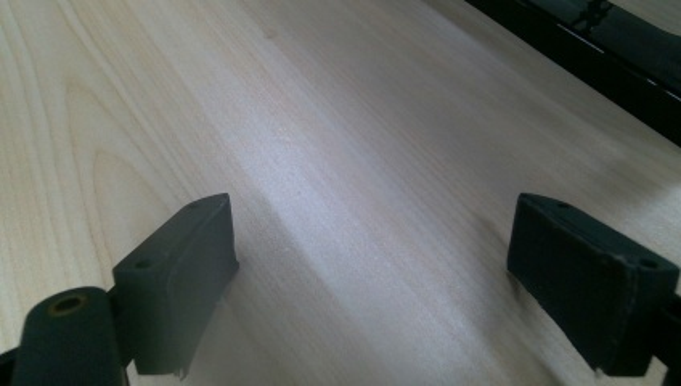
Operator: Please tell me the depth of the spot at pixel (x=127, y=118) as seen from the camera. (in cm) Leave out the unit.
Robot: 13.0
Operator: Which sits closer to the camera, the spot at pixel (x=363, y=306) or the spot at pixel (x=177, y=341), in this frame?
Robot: spot at pixel (x=177, y=341)
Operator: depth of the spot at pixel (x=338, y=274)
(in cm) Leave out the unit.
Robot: 10.1
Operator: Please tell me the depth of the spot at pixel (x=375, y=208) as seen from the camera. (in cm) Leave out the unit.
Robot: 11.1
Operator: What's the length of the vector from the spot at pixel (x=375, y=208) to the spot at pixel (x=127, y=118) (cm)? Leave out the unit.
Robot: 9.9
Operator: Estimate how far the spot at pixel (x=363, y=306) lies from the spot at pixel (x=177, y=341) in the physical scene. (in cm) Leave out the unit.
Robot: 5.0
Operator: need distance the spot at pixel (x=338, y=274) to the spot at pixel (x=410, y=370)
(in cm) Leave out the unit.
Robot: 3.1
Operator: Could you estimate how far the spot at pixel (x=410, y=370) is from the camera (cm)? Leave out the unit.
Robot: 8.9
